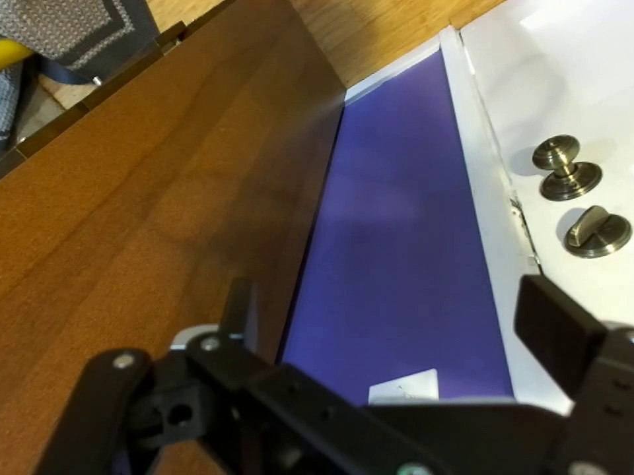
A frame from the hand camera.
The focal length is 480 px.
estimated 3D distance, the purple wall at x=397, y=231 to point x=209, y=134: 33 cm
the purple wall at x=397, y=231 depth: 76 cm
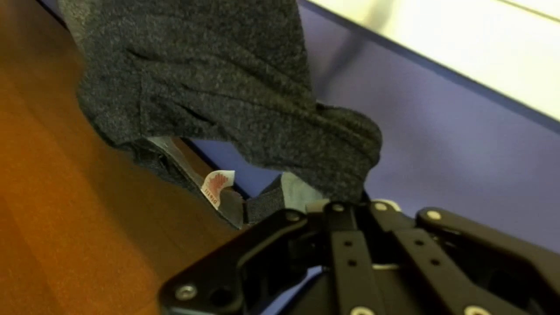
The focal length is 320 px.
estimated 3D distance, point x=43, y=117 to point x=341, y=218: 61 cm
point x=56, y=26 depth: 82 cm
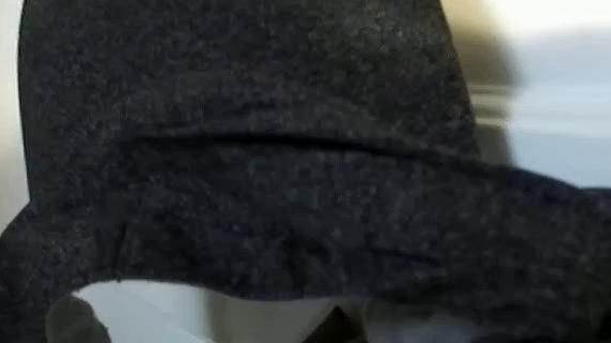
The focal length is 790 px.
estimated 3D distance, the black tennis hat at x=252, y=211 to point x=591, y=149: 9 cm
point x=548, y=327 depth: 13 cm
